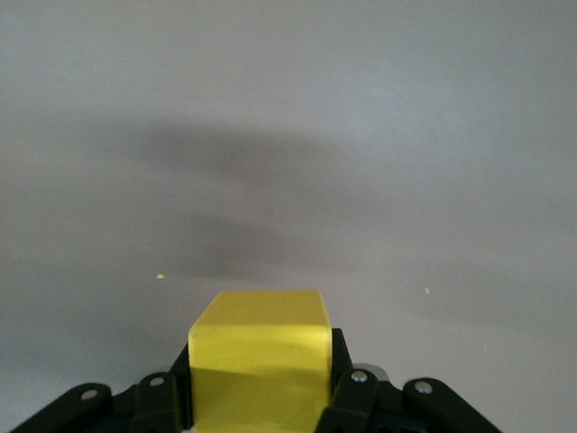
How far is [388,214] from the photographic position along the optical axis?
29.5cm

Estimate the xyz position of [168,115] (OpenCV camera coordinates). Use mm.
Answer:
(-102, -86, 290)

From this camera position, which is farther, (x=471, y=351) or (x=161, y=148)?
(x=471, y=351)

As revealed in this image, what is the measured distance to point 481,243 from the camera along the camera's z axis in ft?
0.97

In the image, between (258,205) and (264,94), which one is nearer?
(264,94)

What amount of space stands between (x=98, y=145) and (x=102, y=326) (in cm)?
17.9

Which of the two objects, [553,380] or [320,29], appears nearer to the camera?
[320,29]

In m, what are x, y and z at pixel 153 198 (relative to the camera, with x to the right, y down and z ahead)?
(-0.122, -0.018, 0.309)

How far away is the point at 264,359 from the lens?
0.12 m

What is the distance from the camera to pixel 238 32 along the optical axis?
0.884 feet

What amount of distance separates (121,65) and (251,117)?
0.376ft

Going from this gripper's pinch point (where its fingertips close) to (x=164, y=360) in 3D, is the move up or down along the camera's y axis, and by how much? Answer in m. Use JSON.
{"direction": "down", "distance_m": 0.085}

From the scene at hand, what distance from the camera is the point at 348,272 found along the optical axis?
0.31 meters

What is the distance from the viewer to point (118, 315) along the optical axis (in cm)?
34.3

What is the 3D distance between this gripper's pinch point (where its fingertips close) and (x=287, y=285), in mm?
156

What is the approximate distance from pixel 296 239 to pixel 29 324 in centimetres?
29.1

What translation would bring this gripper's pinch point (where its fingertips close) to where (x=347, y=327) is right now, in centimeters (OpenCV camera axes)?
(6.4, 4.3, 16.1)

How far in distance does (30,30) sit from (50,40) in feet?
0.06

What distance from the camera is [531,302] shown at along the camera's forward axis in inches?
11.96

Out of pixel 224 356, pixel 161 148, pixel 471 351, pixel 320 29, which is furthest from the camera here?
pixel 471 351

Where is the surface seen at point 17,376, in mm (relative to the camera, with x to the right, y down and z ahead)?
(-294, 171, 372)

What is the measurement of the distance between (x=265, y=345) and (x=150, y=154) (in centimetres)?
23.6

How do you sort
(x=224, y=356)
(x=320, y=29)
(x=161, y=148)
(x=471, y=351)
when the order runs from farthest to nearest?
(x=471, y=351)
(x=161, y=148)
(x=320, y=29)
(x=224, y=356)

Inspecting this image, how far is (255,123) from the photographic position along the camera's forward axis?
286 millimetres

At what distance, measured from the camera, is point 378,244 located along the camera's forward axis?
0.30 metres

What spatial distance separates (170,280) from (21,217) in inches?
6.00

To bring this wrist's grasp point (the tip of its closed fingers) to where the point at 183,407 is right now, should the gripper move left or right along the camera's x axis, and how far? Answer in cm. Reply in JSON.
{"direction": "left", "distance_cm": 2.6}
